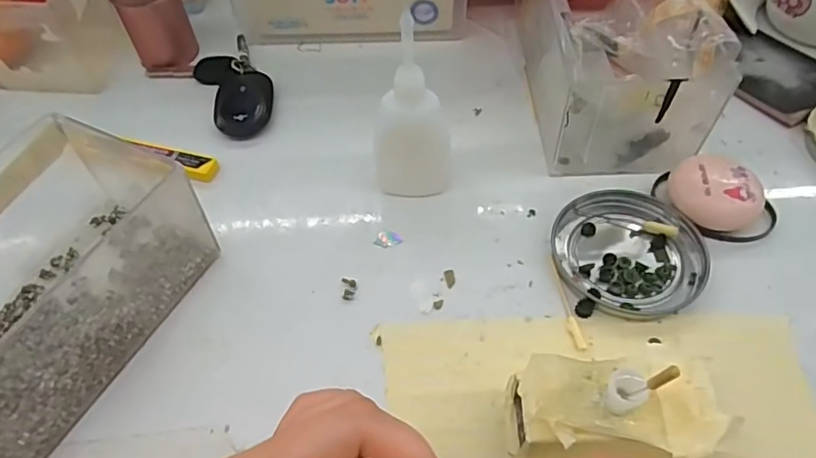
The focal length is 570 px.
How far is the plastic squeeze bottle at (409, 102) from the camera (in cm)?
30.8
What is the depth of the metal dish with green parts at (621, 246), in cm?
30.8
